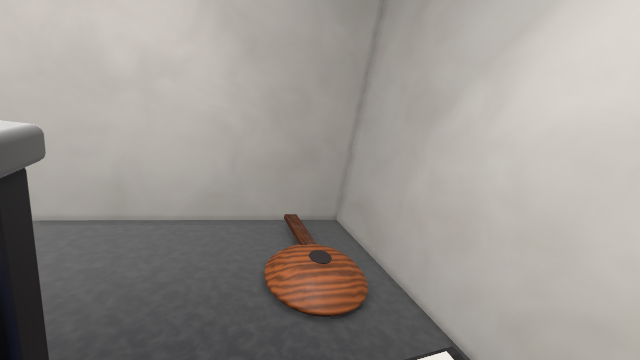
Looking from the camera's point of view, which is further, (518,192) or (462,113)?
(462,113)

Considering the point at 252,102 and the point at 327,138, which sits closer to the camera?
the point at 252,102

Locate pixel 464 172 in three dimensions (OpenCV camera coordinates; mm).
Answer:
(631, -33, 1139)

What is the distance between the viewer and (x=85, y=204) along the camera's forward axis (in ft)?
4.895

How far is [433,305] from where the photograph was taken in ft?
4.087

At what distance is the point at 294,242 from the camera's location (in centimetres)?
170.6

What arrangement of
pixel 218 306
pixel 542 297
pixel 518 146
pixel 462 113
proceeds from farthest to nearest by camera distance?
pixel 462 113 → pixel 218 306 → pixel 518 146 → pixel 542 297

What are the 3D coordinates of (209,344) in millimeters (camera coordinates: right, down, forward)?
(-391, 582, 924)

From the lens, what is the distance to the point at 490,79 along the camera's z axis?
1.058 m

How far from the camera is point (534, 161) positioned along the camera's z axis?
2.953 ft

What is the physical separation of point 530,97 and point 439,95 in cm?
41.6

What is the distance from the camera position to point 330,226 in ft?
6.692

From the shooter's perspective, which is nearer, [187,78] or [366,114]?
[187,78]

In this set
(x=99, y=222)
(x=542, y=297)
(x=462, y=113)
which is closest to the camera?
(x=542, y=297)

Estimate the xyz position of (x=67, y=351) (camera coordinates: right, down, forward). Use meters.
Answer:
(-0.790, 0.537, 0.816)

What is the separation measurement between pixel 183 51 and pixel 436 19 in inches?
53.44

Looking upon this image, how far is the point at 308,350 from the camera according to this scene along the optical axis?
972 mm

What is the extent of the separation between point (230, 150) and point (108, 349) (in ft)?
3.717

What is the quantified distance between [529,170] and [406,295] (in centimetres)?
84.9

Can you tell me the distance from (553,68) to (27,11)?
215.6cm

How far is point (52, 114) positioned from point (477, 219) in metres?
2.075

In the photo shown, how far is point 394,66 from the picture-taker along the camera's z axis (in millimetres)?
1616

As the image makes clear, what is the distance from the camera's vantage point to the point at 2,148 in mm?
272
